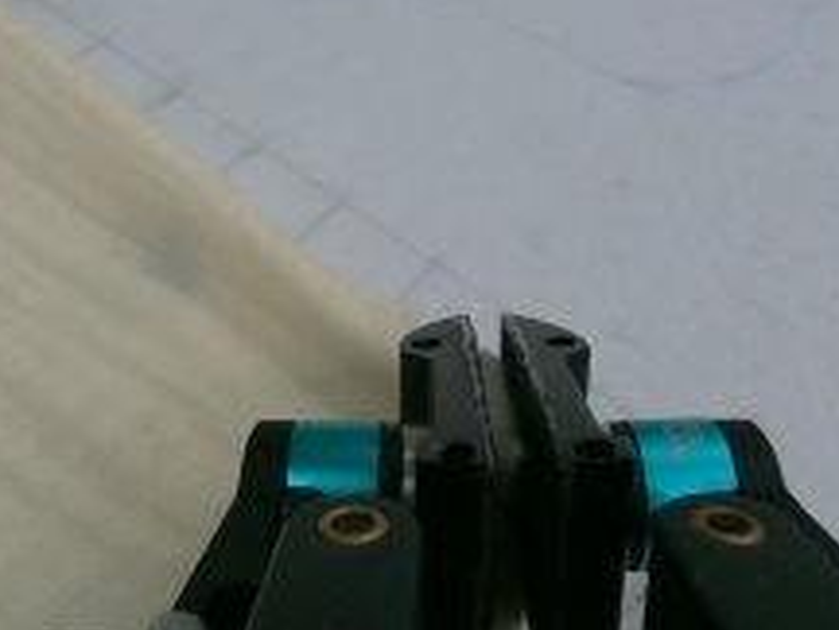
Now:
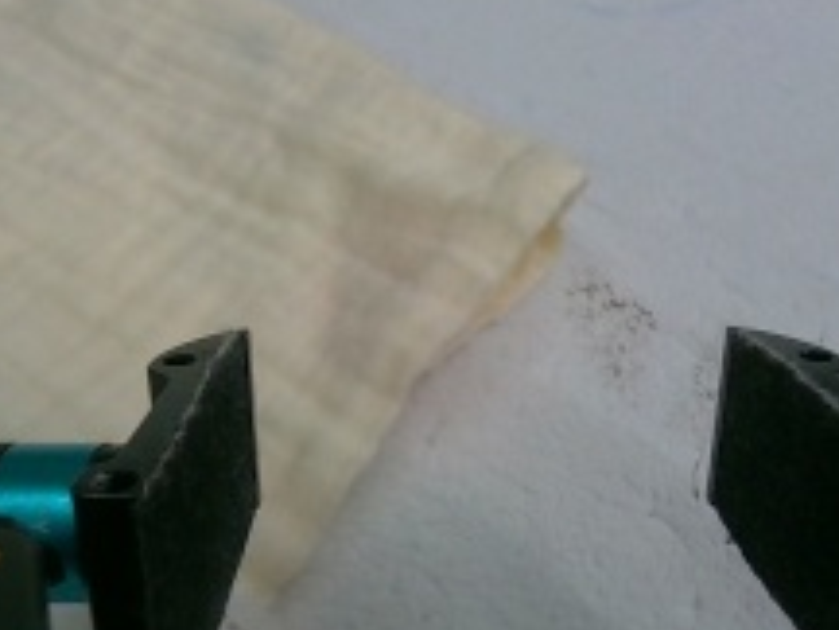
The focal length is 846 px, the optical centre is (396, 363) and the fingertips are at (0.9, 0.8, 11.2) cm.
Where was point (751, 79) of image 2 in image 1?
[835, 192]
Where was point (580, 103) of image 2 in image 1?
[610, 233]
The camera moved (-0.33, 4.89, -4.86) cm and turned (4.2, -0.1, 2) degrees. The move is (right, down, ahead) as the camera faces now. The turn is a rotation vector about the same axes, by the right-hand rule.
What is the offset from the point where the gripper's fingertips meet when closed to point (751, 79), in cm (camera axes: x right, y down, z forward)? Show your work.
In image 1: (835, 192)
Lens distortion: small
Corrected for the turn = (835, 192) rotated by (-4.2, 0.1, -2) degrees = (826, 241)
Disparity in y = 241 − 79 = 162 px
Pixels from centre = 241 − 363 = -122 px
Depth = (focal length × move down − pixels from centre × move ahead) / disparity = (846 × 4.89 − (-122) × (-4.86)) / 162 = (4136.94 − 592.92) / 162 = 3544.02 / 162 = 21.9 cm
Right of the camera = (x − centre x) × depth / focal length = (751 − 396) × 21.9 / 846 = 9.2 cm
Down from the camera = (y − centre y) × depth / focal length = (79 − 363) × 21.9 / 846 = -7.4 cm
Offset = (right, down, depth) − fingertips = (9.2, -7.4, 21.9) − (0.9, 0.8, 11.2) = (8.3, -8.2, 10.7) cm
If I closed now, would that point be between the fingertips? no
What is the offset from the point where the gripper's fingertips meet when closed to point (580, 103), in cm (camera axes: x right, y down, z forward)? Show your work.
In image 1: (610, 233)
Lens distortion: small
Corrected for the turn = (610, 233) rotated by (-4.2, 0.1, -2) degrees = (606, 289)
Disparity in y = 289 − 103 = 186 px
Pixels from centre = 289 − 363 = -74 px
Depth = (focal length × move down − pixels from centre × move ahead) / disparity = (846 × 4.89 − (-74) × (-4.86)) / 186 = (4136.94 − 359.64) / 186 = 3777.3 / 186 = 20.3 cm
Right of the camera = (x − centre x) × depth / focal length = (580 − 396) × 20.3 / 846 = 4.4 cm
Down from the camera = (y − centre y) × depth / focal length = (103 − 363) × 20.3 / 846 = -6.2 cm
Offset = (right, down, depth) − fingertips = (4.4, -6.2, 20.3) − (0.9, 0.8, 11.2) = (3.5, -7.0, 9.1) cm
If I closed now, would that point be between the fingertips? no
